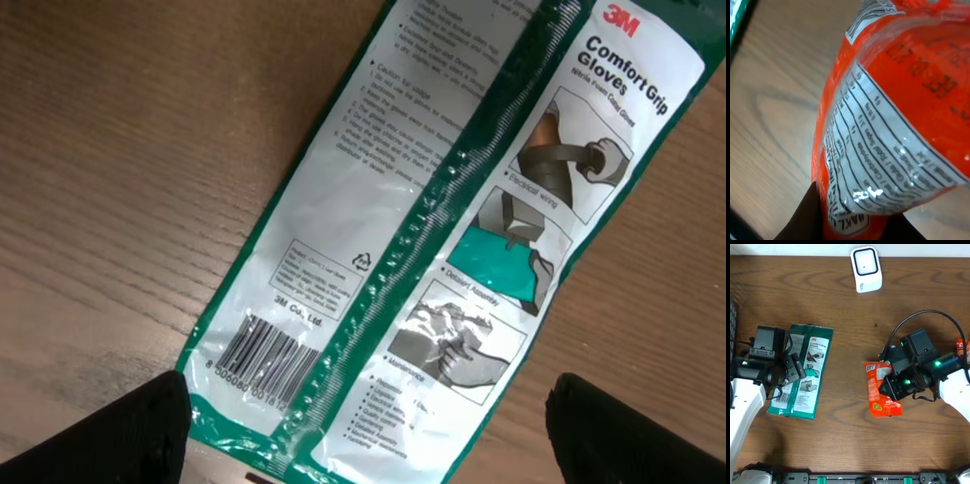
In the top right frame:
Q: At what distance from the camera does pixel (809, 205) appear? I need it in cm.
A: 6.8 cm
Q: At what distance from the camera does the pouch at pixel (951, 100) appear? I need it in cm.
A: 5.3 cm
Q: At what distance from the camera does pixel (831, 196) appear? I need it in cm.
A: 6.7 cm
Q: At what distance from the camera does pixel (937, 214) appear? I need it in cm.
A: 17.9 cm
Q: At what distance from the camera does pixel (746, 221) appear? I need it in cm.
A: 27.8 cm
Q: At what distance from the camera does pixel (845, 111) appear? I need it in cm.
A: 6.8 cm
